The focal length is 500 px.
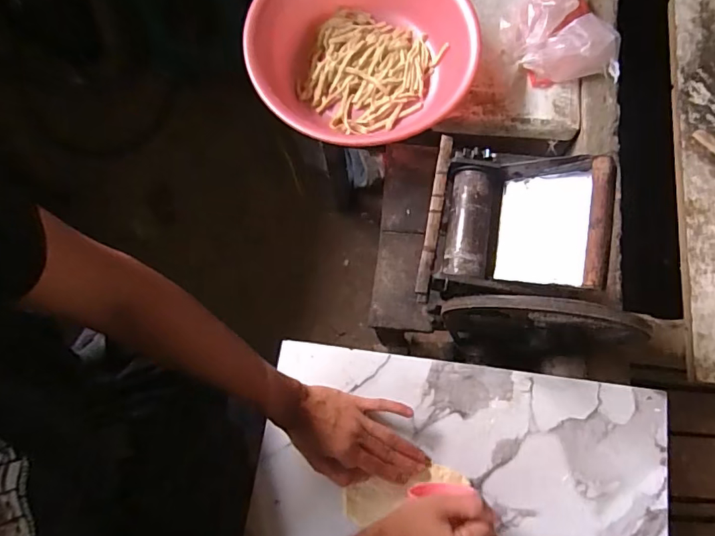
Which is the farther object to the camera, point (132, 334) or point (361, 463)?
point (361, 463)

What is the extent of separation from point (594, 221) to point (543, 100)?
533mm

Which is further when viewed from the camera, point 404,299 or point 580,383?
point 404,299

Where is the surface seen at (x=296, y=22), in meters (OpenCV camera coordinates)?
(-0.117, -0.507, 1.060)

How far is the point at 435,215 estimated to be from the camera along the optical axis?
2.206 ft

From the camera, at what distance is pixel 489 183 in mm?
664

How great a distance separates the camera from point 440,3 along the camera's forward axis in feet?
3.183

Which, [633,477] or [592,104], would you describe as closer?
[633,477]

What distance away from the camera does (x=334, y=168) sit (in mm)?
1648

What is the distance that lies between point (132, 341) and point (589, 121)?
900 millimetres

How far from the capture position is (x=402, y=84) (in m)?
0.986

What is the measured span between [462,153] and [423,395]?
1.095 feet

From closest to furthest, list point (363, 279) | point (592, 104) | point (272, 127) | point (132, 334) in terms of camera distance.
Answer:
point (132, 334) → point (592, 104) → point (363, 279) → point (272, 127)

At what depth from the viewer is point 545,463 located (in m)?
0.581

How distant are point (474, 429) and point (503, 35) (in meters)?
0.805

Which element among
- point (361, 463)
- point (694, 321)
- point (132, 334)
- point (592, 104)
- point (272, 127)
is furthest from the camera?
point (272, 127)

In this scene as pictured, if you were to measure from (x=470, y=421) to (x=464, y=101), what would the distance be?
26.01 inches

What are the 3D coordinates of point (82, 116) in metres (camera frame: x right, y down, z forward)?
(-0.865, -0.483, 1.732)

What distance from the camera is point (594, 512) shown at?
0.557 metres

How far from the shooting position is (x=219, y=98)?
1.697m

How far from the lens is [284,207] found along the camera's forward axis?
5.744ft

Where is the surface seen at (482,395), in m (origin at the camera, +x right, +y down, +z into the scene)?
(0.159, 0.160, 0.605)

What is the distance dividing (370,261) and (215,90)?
0.758 metres
